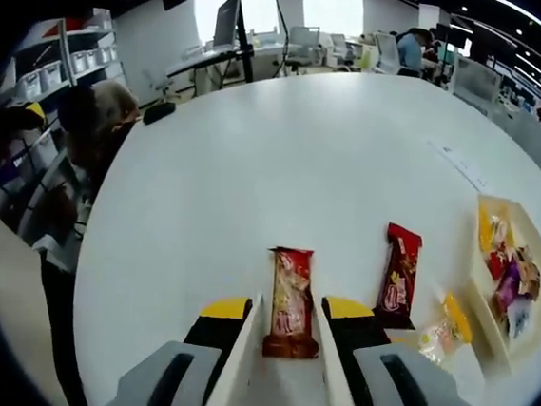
estimated depth of the spot at (367, 319):
2.7 inches
estimated depth of the spot at (267, 124):
12.4 inches
estimated depth of the spot at (299, 288):
5.1 inches
estimated depth of the spot at (386, 247):
5.9 inches
estimated depth of the spot at (309, 141):
10.5 inches
estimated depth of the spot at (440, 313):
3.8 inches
